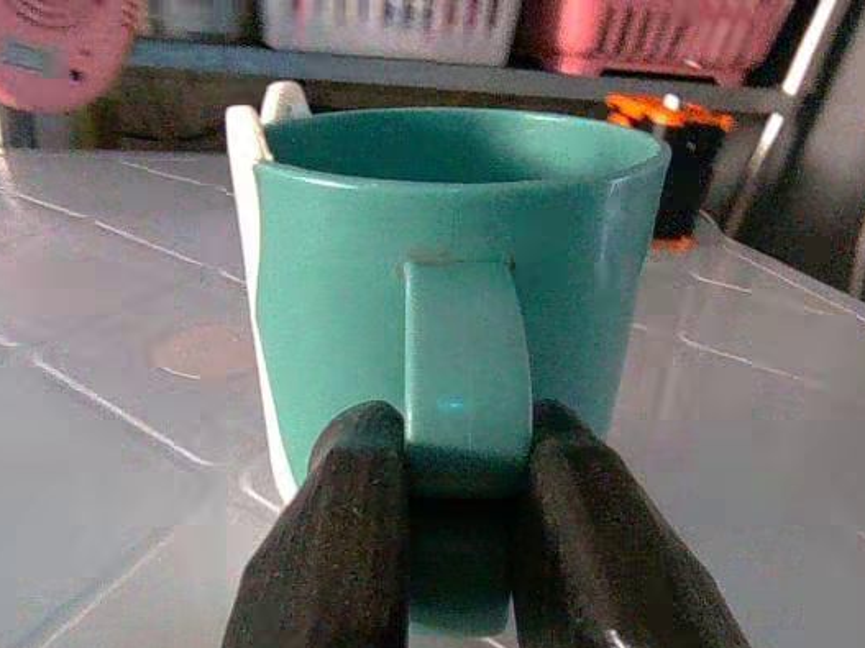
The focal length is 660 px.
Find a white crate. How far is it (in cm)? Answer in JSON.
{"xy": [447, 31], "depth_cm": 56.3}
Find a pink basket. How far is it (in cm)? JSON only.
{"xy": [714, 40], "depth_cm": 63.1}
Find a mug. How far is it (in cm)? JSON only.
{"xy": [443, 258], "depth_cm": 9.8}
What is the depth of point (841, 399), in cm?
28.1
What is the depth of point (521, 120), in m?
0.172
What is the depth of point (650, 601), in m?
0.060
